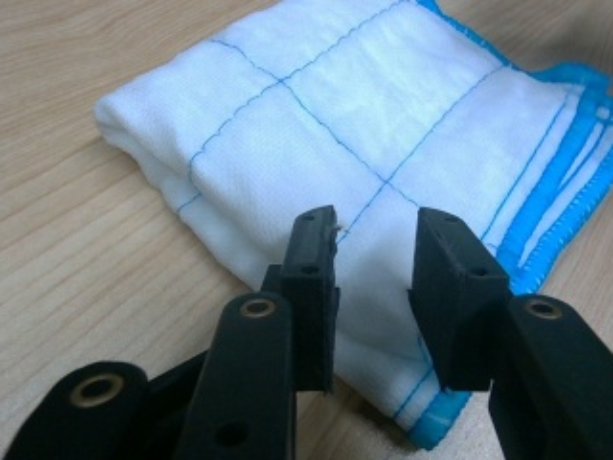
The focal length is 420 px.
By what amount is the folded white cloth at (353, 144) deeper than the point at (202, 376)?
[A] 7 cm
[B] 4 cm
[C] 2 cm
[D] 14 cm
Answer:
A
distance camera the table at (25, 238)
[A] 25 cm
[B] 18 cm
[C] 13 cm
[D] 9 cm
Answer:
C
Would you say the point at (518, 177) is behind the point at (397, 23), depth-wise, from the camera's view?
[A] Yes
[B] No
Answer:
B
